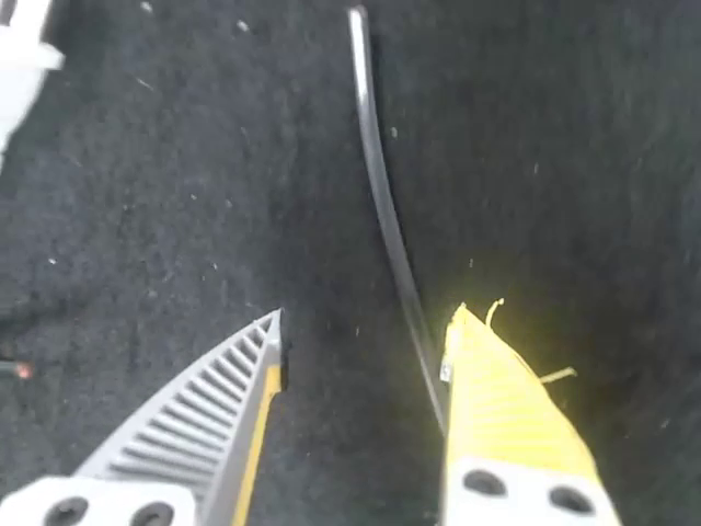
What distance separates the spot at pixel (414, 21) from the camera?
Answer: 138 mm
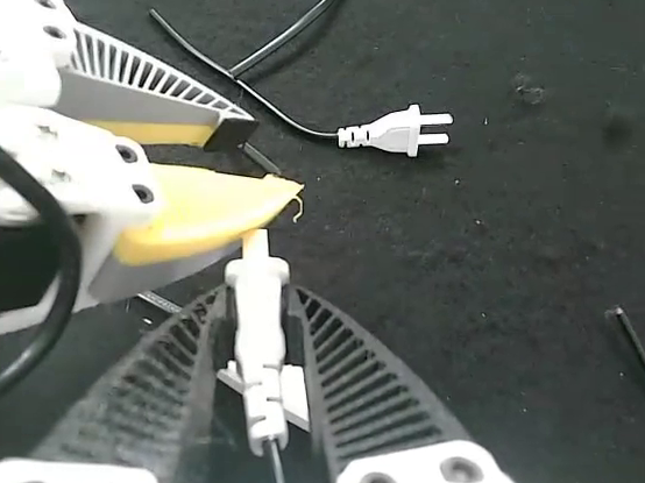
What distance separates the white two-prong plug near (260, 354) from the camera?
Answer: 116 mm
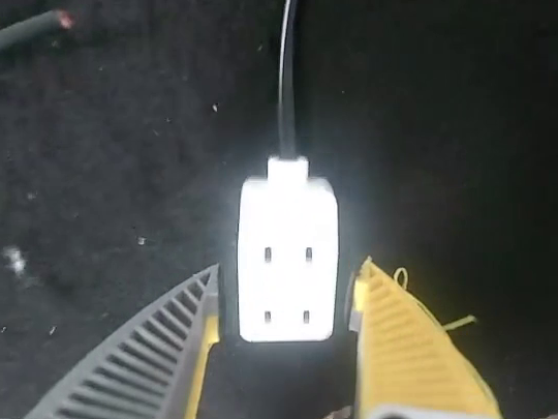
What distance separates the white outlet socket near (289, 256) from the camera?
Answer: 127 mm
